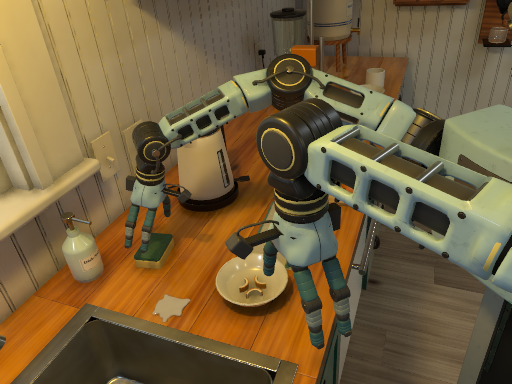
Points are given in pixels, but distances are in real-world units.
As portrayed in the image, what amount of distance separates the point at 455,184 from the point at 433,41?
2.196m

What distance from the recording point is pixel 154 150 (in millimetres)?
791

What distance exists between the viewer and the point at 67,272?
0.974 m

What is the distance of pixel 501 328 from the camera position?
2.947 feet

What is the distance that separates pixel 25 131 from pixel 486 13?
2.150 metres

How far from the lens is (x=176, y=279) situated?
927mm

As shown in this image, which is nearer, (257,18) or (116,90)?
(116,90)

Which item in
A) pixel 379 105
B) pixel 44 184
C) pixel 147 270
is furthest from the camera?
pixel 147 270

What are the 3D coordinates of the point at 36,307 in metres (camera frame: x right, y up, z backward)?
(-0.471, -0.248, -0.886)

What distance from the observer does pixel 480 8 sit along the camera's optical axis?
2.054m

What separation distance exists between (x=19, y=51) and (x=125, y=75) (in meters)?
0.337

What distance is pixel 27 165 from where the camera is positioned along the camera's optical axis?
0.855 m

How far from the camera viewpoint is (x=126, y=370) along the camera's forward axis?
3.012 feet

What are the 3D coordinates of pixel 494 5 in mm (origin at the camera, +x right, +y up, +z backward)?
(1162, 909, -2012)

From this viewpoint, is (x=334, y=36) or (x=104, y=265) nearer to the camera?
(x=104, y=265)

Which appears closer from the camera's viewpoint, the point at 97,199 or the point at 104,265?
the point at 104,265

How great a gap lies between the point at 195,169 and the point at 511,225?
0.891 m

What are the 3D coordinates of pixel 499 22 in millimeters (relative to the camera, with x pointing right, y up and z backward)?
(1203, 838, -2040)

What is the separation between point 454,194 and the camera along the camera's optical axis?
312 millimetres

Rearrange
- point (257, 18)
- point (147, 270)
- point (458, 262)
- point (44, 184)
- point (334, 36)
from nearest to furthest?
point (458, 262) < point (44, 184) < point (147, 270) < point (257, 18) < point (334, 36)

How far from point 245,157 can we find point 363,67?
1129 mm

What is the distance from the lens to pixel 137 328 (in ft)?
2.664

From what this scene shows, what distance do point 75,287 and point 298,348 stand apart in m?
0.520
